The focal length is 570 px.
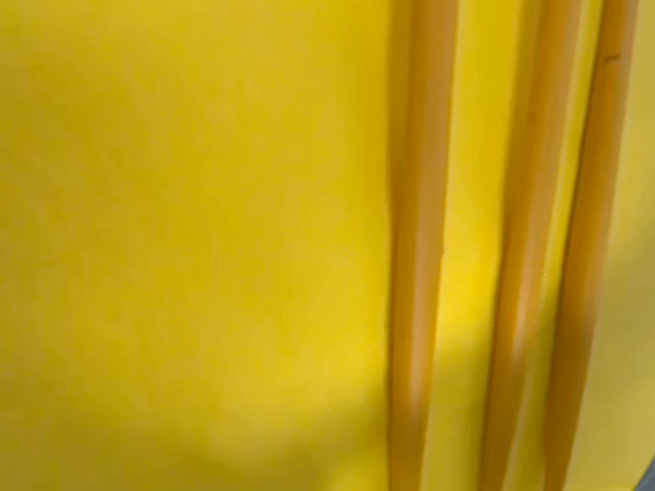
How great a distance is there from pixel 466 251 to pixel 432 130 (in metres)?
0.027

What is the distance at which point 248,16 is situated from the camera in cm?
7.8

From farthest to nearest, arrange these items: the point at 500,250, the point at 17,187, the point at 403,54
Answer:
the point at 500,250, the point at 403,54, the point at 17,187

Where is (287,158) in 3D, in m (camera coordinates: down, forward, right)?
(-0.012, 0.086, -0.006)

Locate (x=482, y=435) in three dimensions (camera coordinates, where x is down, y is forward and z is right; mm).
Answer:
(41, 128, 35)

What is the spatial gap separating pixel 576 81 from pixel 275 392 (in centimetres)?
8.3

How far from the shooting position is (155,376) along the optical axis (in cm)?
8.2

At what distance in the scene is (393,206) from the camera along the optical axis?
3.88 inches

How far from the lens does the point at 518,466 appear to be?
0.138m

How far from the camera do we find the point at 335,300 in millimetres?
97

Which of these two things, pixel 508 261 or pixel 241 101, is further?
pixel 508 261

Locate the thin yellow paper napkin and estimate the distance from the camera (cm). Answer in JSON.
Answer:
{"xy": [25, 221], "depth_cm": 6.9}

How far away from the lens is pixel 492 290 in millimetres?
119

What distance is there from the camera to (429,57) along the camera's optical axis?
0.091 meters

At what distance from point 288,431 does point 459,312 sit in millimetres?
41

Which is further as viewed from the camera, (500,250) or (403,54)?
(500,250)

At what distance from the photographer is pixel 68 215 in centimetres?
7.1

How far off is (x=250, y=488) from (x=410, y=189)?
0.055m
